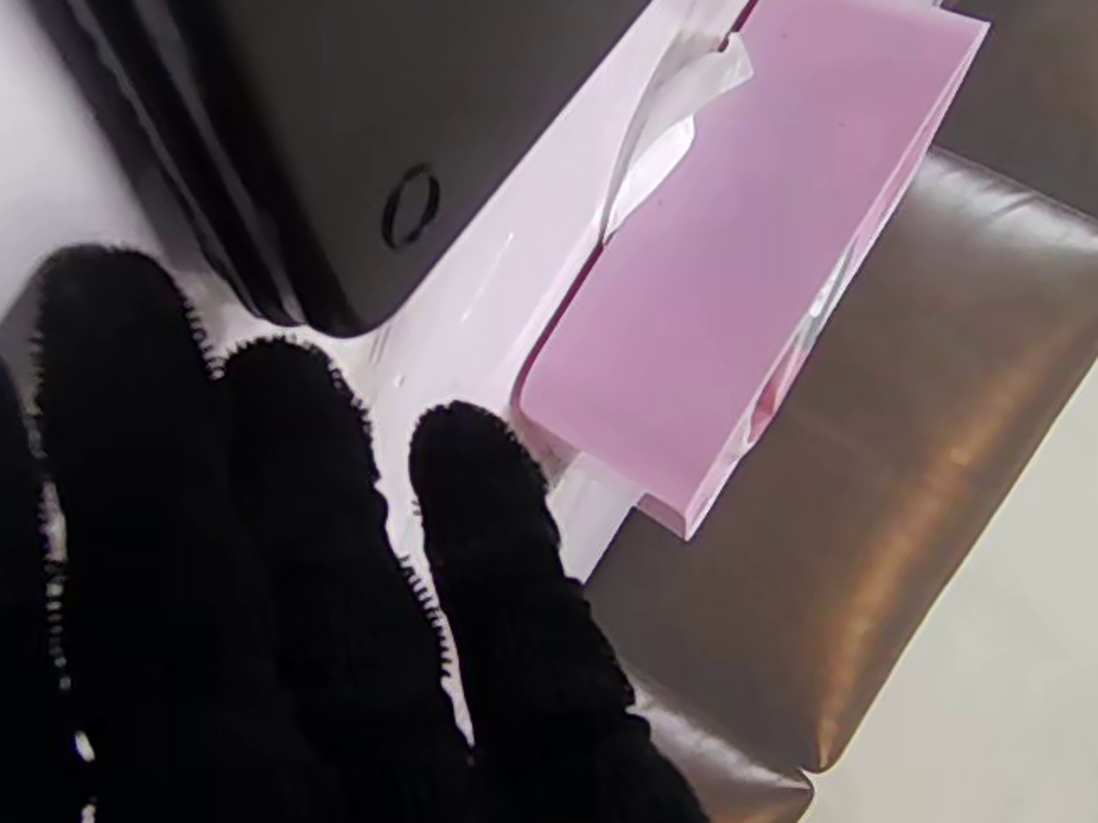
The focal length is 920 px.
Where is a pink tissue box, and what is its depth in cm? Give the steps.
Pixel: (662, 370)
Opposite edges: (667, 177), (842, 286)
Apparent size = sqrt((842 - 667)**2 + (286 - 177)**2) = 206 px
True size ~ 5.7 cm
Depth = focal length * true size / apparent size = 920 * 5.7 / 206 = 25.5 cm
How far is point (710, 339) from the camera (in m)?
0.26
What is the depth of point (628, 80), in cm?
22.8
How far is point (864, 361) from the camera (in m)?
0.58
